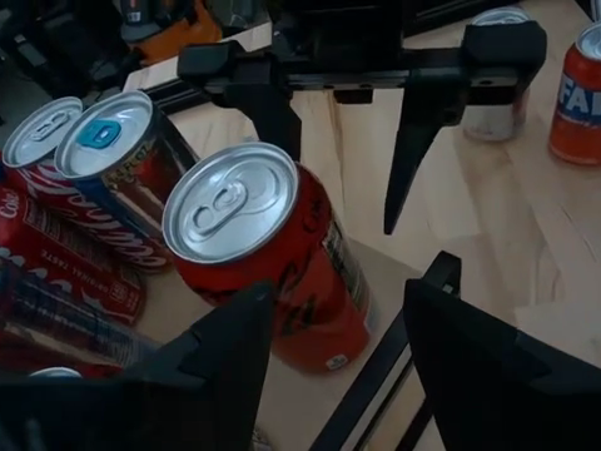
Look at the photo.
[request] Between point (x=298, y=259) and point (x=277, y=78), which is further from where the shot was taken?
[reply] Point (x=277, y=78).
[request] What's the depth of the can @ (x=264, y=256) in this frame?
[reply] 13 cm.
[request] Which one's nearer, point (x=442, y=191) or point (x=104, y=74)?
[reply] Point (x=442, y=191).
